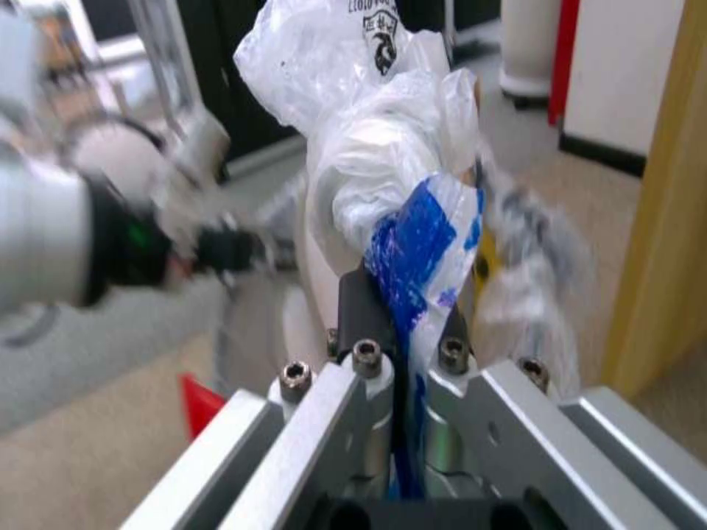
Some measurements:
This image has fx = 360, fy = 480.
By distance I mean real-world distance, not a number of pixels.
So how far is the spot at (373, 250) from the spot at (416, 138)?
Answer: 0.037m.
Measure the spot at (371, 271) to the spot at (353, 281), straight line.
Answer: 0.007m.
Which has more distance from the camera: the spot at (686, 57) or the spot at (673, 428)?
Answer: The spot at (673, 428).
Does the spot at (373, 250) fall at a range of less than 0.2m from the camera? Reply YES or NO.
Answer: YES.
